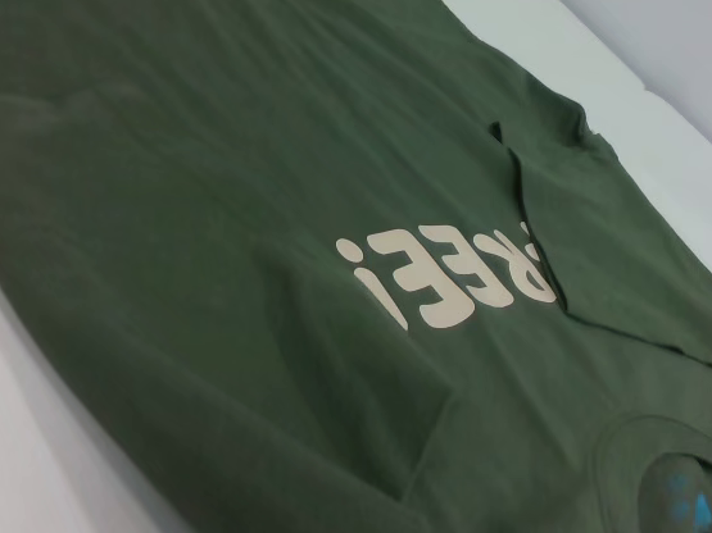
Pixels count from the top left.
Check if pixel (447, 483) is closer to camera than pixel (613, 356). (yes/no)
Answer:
yes
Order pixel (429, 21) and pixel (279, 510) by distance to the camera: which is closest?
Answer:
Going with pixel (279, 510).
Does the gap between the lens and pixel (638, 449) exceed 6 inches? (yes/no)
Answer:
yes
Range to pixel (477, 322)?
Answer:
It's about 13.8 inches away.
